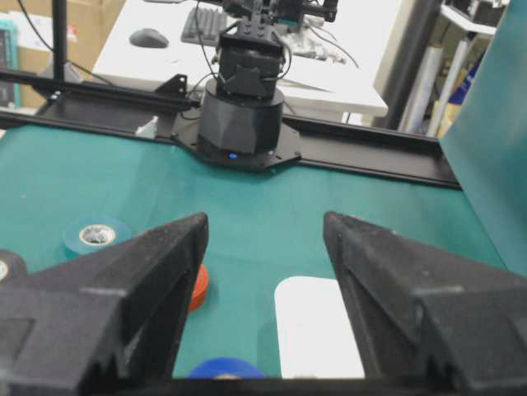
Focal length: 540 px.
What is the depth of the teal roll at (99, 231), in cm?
62.7
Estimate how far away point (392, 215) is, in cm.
78.7
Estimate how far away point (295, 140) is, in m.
0.933
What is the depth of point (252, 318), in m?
0.521
